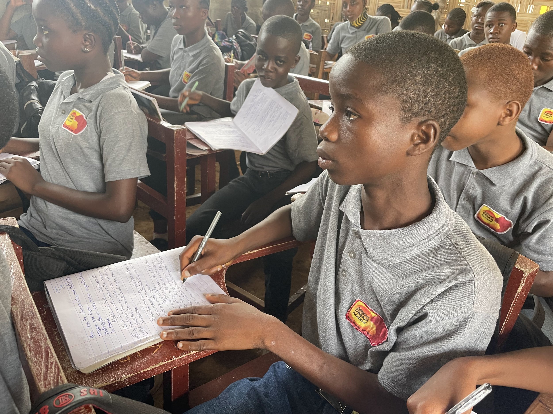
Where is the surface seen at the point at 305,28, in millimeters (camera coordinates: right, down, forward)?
(372, -2290, 5348)

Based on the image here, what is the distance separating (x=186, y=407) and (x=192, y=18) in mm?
2172

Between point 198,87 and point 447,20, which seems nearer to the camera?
point 198,87

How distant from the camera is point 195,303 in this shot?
0.85m

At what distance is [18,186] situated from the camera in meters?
1.24

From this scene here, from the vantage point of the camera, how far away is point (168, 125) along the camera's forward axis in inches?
54.9

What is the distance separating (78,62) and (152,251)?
640mm

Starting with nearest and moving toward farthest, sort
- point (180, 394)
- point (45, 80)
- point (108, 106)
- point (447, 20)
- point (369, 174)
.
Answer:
point (369, 174), point (180, 394), point (108, 106), point (45, 80), point (447, 20)

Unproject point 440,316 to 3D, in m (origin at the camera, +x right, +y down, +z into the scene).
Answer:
(0.28, 0.19, 0.70)

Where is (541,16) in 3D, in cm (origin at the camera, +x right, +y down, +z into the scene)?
(123, -88, 194)

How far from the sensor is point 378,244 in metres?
0.82

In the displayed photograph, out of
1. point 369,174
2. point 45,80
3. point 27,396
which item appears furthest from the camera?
point 45,80

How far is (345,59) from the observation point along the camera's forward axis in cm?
74

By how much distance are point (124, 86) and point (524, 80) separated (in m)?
1.15

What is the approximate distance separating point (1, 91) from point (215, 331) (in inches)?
20.5

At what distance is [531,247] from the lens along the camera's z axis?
3.57ft

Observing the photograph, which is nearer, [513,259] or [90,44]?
[513,259]

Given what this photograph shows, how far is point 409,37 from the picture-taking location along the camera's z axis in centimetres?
72

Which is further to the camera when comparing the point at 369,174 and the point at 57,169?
the point at 57,169

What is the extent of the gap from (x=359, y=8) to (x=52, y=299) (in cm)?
482

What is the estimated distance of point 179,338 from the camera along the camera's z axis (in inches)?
29.8

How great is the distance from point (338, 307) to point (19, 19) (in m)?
4.37

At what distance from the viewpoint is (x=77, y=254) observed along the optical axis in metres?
0.95
